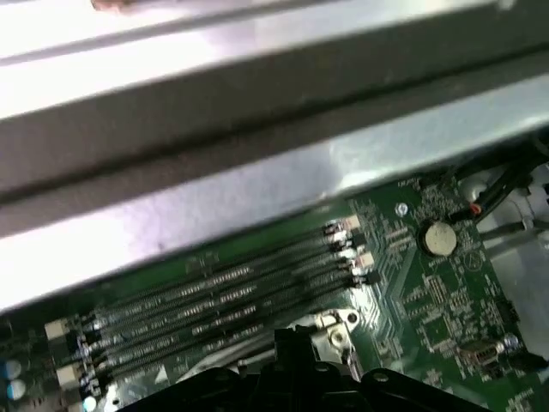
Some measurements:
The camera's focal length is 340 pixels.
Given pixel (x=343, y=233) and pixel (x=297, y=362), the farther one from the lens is pixel (x=343, y=233).
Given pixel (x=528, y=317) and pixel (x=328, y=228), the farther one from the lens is pixel (x=528, y=317).
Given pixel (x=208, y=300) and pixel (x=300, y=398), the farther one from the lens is pixel (x=208, y=300).
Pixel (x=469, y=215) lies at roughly 201mm from the camera.
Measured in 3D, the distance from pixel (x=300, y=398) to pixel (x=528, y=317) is 201mm.
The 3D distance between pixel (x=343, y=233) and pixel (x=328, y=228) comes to 10mm.
